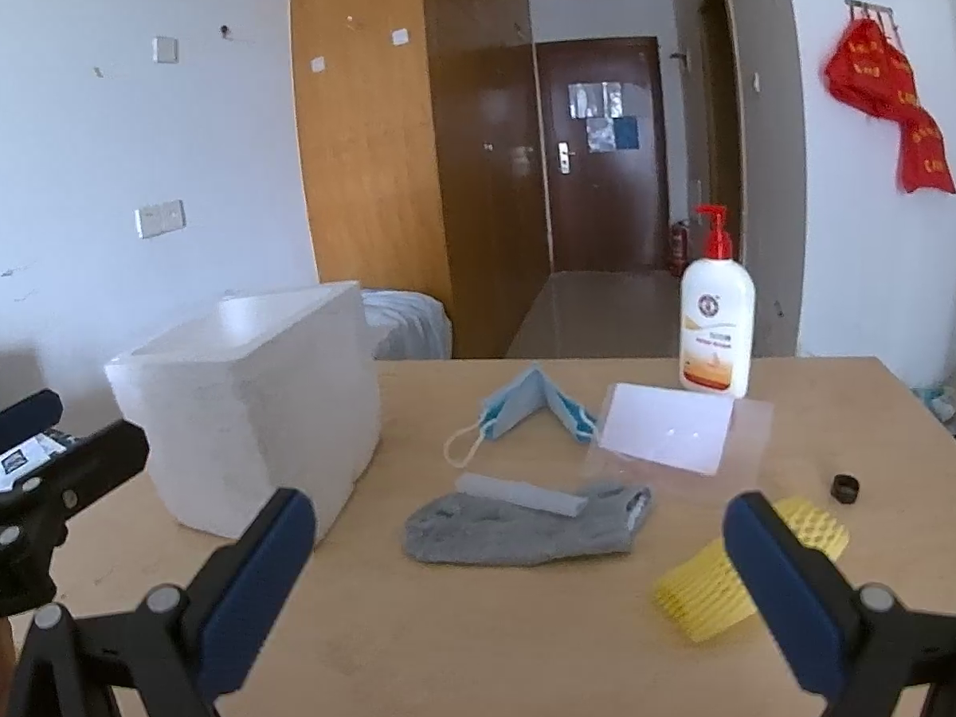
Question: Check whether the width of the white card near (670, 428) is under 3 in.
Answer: Yes

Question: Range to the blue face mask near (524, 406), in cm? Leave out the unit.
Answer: 48.2

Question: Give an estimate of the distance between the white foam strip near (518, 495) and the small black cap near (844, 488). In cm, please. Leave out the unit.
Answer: 25.9

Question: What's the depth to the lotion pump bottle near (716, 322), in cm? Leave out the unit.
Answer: 44.8

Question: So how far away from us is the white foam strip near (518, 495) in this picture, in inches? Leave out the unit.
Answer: 14.2

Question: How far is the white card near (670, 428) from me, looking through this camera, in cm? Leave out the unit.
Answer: 36.8

